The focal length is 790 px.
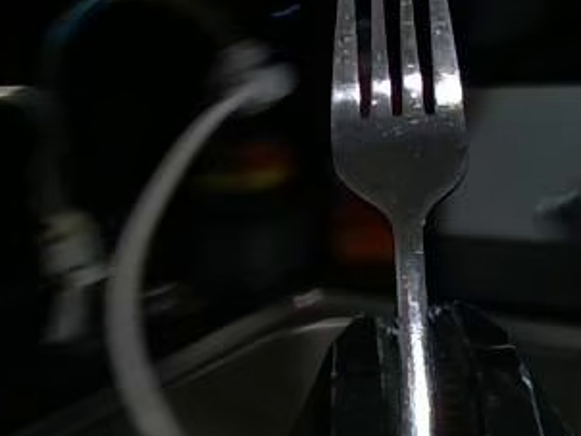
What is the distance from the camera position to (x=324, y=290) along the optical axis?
2.794ft

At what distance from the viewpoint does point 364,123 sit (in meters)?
0.13

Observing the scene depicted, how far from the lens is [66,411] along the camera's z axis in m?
0.60

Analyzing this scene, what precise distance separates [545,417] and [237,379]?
2.166 ft

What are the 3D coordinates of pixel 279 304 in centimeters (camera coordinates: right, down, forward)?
(-1.0, 9.0, 82.0)

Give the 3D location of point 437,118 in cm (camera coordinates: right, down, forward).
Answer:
(2.3, -1.6, 12.3)

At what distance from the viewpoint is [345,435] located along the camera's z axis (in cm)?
7.7

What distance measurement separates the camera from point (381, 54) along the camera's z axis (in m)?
0.13

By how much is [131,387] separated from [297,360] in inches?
12.26

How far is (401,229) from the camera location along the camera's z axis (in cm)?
12.0

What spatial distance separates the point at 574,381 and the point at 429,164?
0.62 metres

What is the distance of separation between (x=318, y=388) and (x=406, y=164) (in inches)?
1.87

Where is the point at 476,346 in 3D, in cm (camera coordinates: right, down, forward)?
(2.1, 1.5, 8.8)

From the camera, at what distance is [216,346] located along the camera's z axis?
72.9cm

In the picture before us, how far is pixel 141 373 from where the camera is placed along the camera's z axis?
0.50 m

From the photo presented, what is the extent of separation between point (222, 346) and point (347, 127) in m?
0.62

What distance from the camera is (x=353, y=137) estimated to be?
0.421 ft
